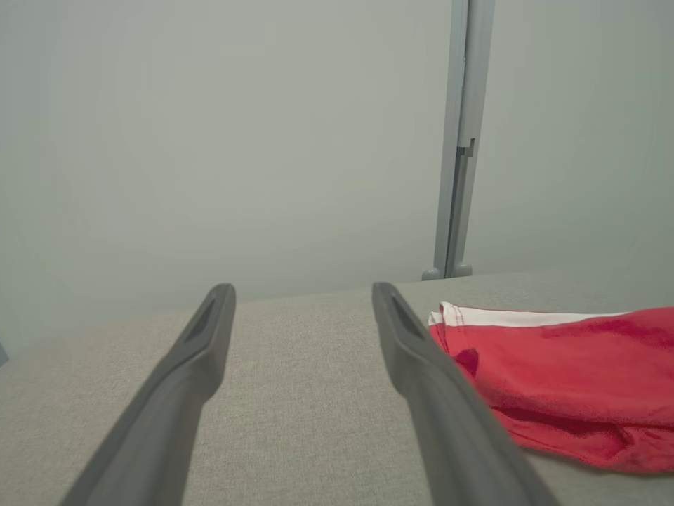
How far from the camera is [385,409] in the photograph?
0.835 ft

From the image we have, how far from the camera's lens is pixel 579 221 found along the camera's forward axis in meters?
0.756

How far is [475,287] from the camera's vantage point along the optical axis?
42.1 centimetres

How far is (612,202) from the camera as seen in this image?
0.747 metres

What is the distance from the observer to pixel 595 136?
0.686 meters

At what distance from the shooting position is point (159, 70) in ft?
1.610

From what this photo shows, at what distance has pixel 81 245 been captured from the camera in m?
0.559

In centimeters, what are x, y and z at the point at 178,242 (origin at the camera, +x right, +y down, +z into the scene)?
(-28.4, -1.7, 59.8)

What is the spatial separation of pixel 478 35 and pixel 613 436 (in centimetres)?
61.1

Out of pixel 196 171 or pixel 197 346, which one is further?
pixel 196 171

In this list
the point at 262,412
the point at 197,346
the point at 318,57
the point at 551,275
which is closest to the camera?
the point at 197,346

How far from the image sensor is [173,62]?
0.492 m

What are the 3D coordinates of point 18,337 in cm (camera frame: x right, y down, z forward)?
(-61.8, 16.6, 61.0)

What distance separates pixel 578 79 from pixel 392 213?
41.1cm

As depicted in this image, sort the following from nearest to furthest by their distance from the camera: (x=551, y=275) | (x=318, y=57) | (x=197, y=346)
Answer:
(x=197, y=346) → (x=551, y=275) → (x=318, y=57)

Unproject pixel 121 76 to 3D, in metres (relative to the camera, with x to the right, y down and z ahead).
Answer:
(-0.323, -0.264, 0.479)

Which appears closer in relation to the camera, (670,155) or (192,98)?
(192,98)

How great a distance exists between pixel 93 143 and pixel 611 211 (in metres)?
0.993

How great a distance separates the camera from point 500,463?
0.188ft

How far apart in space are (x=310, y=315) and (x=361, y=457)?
0.589 ft

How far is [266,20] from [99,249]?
470 mm

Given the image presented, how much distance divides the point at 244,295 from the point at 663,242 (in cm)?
92.0
